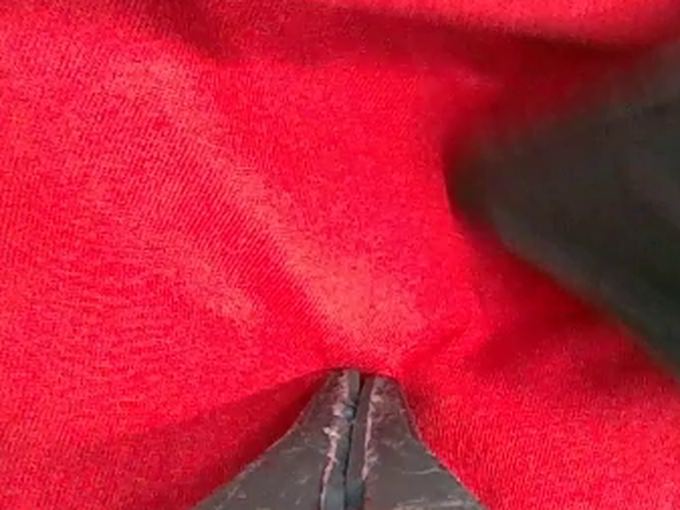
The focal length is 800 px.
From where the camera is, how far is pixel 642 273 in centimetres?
12.2

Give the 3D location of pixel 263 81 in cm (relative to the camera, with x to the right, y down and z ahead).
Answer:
(-1.2, -2.8, 13.1)

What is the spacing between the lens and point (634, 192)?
0.381 feet

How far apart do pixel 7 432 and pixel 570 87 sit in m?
0.113

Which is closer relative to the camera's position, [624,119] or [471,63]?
[624,119]

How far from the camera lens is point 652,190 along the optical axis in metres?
0.114

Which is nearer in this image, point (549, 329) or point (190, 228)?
point (190, 228)

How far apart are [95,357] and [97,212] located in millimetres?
22

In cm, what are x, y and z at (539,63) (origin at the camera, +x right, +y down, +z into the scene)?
(3.6, -3.5, 14.4)

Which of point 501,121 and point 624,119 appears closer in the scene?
point 624,119

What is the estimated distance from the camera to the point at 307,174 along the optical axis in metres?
0.135

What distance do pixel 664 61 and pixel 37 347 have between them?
0.370 ft

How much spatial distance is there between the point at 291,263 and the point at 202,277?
0.049ft

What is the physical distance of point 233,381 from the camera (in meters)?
0.132

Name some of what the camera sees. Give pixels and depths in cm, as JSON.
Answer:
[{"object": "red cloth", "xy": [166, 214], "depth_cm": 12.6}]

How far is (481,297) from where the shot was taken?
0.146m

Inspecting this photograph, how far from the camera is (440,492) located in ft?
0.284

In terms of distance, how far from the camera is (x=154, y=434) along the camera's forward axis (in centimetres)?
12.9
